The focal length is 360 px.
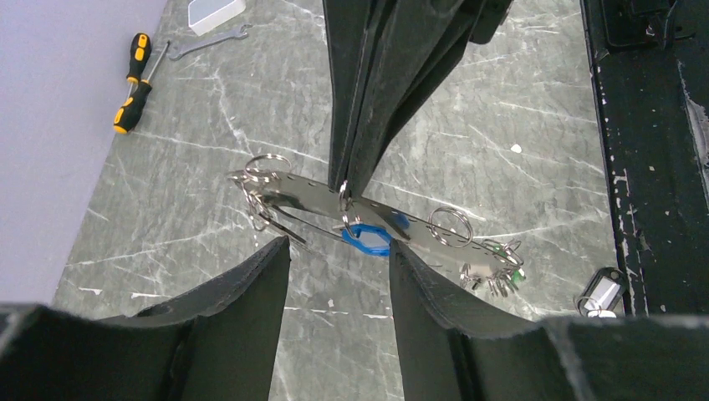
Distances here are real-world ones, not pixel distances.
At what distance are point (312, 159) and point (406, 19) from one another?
35.4cm

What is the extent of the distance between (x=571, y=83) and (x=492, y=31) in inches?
11.05

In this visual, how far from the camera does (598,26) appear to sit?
37.1 cm

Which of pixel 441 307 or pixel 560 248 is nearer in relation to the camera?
pixel 441 307

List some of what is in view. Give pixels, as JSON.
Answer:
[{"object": "ringed strip", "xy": [293, 195]}]

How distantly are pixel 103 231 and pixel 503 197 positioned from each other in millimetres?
561

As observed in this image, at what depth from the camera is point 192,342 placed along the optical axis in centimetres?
6.0

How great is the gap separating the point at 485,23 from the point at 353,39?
0.064 metres

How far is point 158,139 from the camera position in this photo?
57.3cm

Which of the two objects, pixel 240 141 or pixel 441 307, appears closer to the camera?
pixel 441 307

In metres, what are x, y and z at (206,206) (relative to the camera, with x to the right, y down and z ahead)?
(-0.196, 0.005, 0.483)

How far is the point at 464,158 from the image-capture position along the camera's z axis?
377 mm

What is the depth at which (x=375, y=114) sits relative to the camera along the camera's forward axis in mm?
120

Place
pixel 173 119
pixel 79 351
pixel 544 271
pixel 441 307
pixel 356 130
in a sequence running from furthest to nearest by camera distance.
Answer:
pixel 173 119
pixel 544 271
pixel 356 130
pixel 441 307
pixel 79 351

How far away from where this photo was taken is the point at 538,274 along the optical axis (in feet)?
1.030

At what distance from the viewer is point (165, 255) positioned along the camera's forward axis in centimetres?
47.8

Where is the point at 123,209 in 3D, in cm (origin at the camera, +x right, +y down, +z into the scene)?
(-34.9, 1.0, 54.3)

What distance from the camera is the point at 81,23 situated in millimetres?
583
